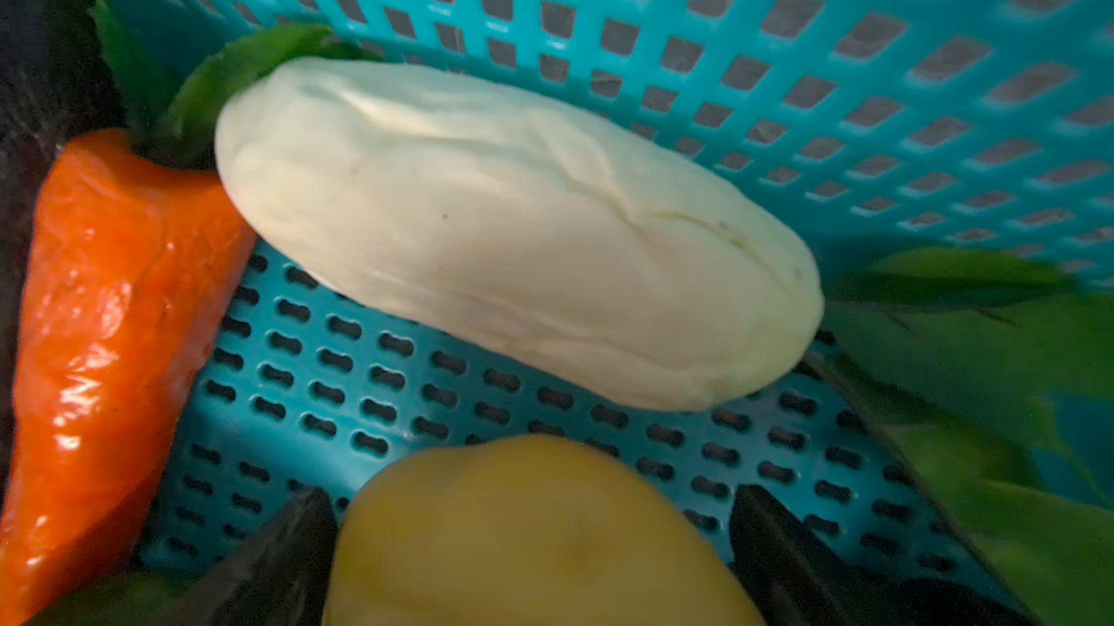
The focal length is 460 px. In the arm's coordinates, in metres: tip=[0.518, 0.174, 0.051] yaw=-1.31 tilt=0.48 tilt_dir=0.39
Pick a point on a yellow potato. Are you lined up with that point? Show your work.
Yellow potato: pixel (541, 576)
Spot straight below the gripper: (527, 520)
Offset right in the picture ≈ 0.004 m
Offset up in the picture ≈ 0.006 m (measured parallel to the ground, though from here the point appears below the landing spot)
Picture right, in the arm's axes = (cos(yaw), sin(yaw)) = (cos(-1.31), sin(-1.31)) = (0.258, -0.966)
Picture up, in the arm's axes = (-sin(yaw), cos(yaw)) = (0.966, 0.258)
Move = offset right · picture right + offset up · picture up = 0.004 · (0.258, -0.966) + 0.006 · (0.966, 0.258) = (0.007, -0.002) m
Goal = tip + move = (0.518, 0.174) + (0.007, -0.002) = (0.525, 0.172) m
Length of the move = √(0.007² + (-0.002)²) = 0.007 m
Lined up (within 0.02 m)? 0.007 < 0.02, so yes
